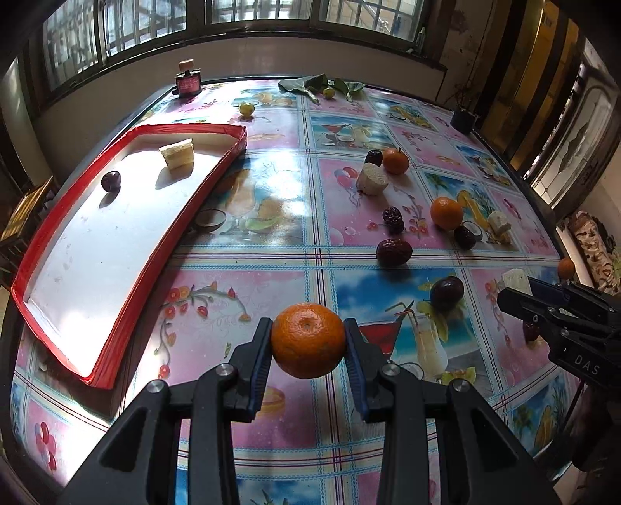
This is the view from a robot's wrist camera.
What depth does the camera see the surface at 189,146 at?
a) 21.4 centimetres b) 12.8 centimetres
a
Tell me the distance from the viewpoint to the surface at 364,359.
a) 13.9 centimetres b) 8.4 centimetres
b
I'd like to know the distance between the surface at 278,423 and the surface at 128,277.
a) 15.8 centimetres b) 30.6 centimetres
a
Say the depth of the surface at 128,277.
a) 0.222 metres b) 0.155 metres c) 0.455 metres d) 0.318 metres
b
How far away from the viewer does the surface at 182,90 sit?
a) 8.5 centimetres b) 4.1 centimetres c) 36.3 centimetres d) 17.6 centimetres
c
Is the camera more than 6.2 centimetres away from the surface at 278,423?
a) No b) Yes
b
